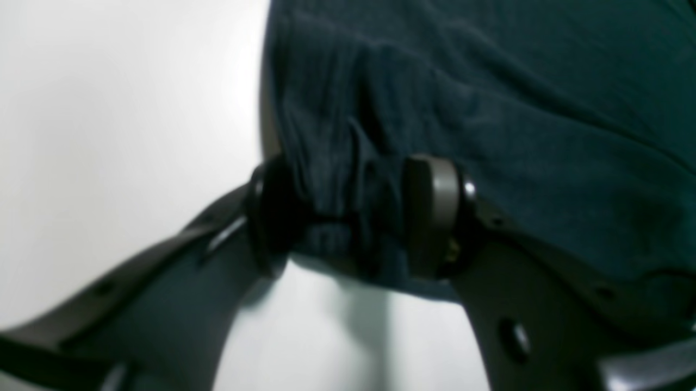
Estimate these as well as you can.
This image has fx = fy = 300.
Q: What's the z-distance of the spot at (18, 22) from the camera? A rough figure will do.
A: Approx. 9 centimetres
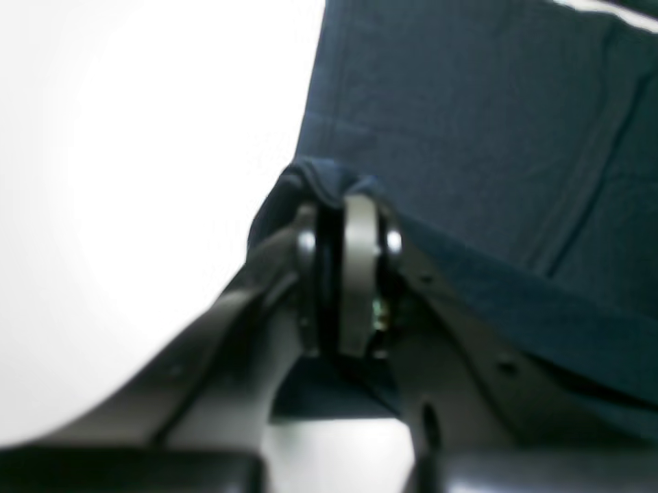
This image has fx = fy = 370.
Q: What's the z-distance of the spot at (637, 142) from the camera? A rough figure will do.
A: Approx. 26 centimetres
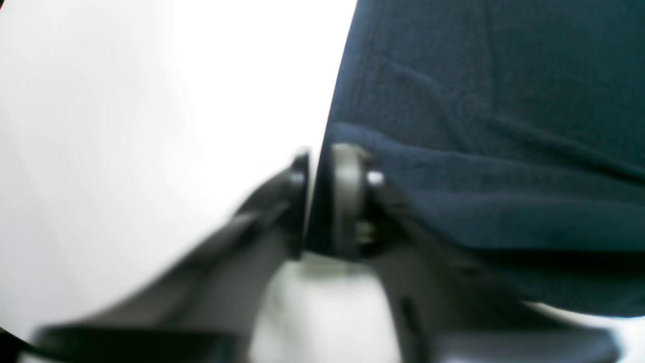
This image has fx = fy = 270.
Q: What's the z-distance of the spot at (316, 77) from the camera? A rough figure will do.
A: Approx. 20 centimetres
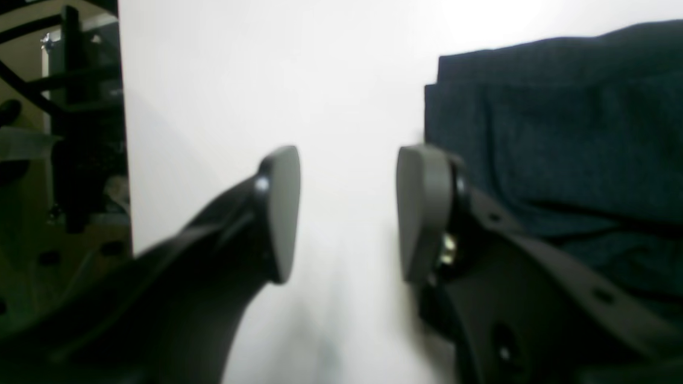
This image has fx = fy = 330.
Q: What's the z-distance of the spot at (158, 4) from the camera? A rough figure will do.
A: Approx. 22 centimetres
